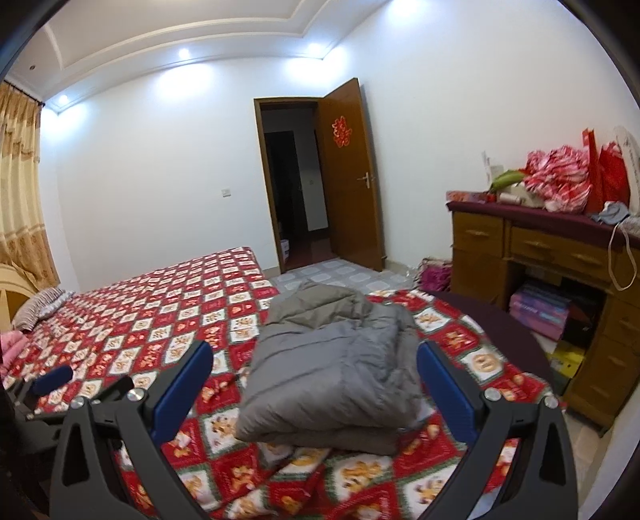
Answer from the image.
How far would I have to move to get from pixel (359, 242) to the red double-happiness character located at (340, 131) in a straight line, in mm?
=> 1254 millimetres
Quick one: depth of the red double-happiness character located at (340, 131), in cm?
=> 230.6 centimetres
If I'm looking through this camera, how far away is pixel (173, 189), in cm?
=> 213.3 centimetres
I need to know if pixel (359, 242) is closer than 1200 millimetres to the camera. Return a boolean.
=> false
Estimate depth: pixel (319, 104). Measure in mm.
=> 2457 millimetres
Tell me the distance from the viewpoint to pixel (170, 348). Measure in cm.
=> 57.1 centimetres
